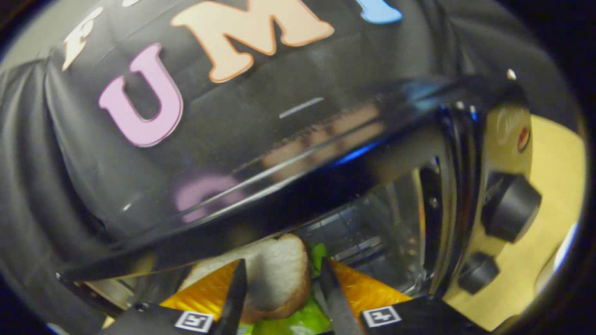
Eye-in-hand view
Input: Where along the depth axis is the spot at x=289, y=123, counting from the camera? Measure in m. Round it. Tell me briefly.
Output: Along the camera's viewing axis, the spot at x=289, y=123 is 0.54 metres out.
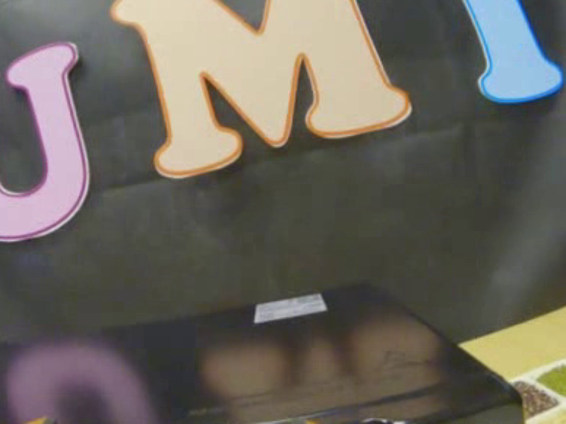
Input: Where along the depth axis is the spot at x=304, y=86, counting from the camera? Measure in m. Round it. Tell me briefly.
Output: Along the camera's viewing axis, the spot at x=304, y=86 is 0.63 metres out.
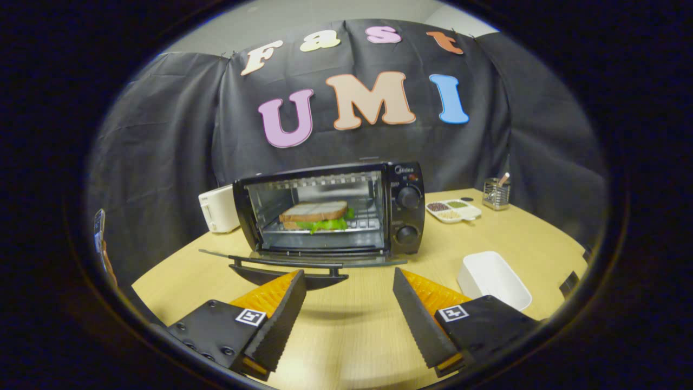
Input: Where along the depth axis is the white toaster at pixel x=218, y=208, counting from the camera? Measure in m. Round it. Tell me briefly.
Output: Along the camera's viewing axis, the white toaster at pixel x=218, y=208 is 0.50 metres out.
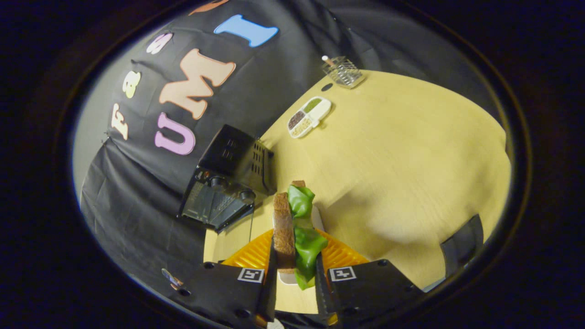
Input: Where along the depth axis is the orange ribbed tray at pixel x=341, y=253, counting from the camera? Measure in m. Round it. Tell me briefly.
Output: Along the camera's viewing axis, the orange ribbed tray at pixel x=341, y=253 is 0.09 metres out.
